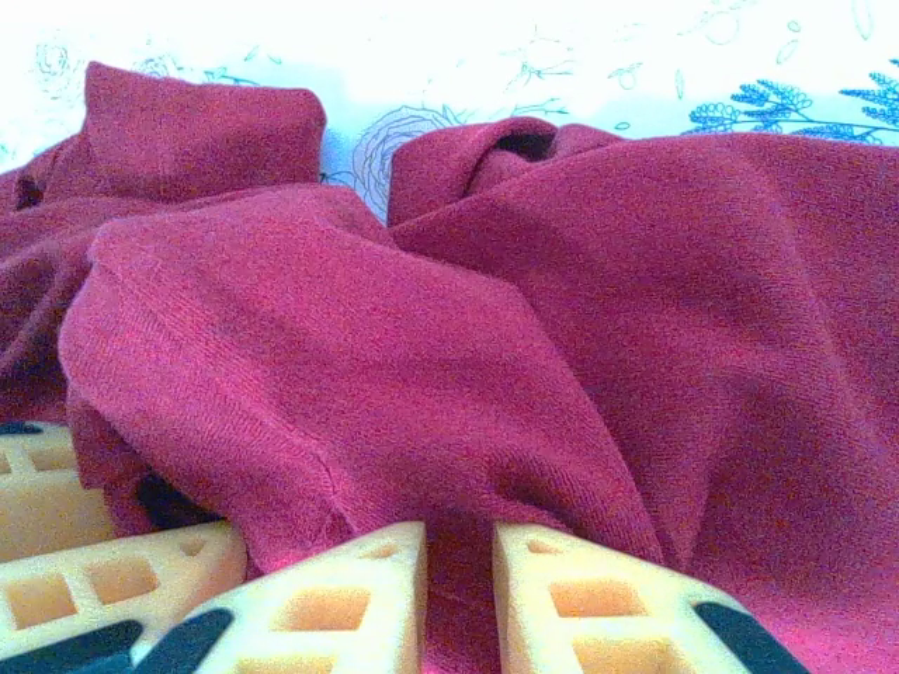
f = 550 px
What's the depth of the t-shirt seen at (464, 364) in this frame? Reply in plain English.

Close to 9.5 cm.

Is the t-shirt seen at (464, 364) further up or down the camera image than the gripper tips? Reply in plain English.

In the camera image, the t-shirt seen at (464, 364) appears further up.

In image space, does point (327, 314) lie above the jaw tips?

Yes.

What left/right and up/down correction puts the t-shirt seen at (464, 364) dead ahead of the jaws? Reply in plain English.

Approximately 0.1 cm right and 2.7 cm up.

